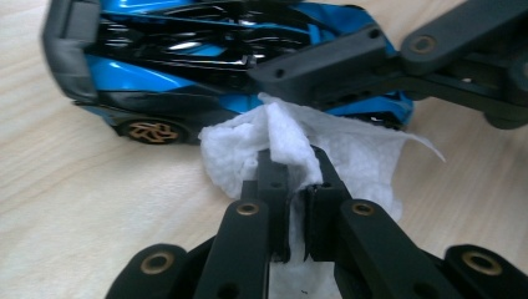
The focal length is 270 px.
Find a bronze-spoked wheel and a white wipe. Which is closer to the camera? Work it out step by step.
Bronze-spoked wheel: pixel (147, 131), depth: about 9.9 cm
White wipe: pixel (280, 127), depth: about 7.3 cm
Depths: 7.3 < 9.9
Answer: white wipe
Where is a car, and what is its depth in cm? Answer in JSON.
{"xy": [151, 59], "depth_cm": 9.4}
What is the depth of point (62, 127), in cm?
10.4
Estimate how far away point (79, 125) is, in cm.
10.6
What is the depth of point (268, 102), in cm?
8.0
